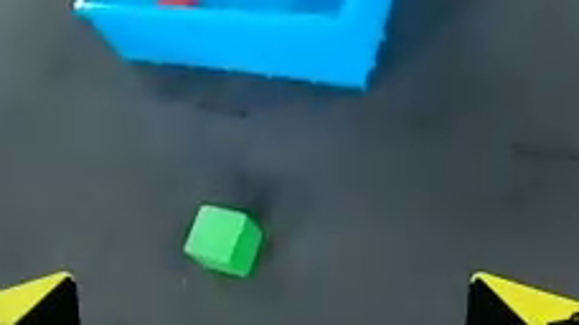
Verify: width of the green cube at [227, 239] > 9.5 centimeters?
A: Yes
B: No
B

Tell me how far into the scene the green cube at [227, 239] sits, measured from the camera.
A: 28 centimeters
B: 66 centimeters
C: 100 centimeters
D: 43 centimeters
A

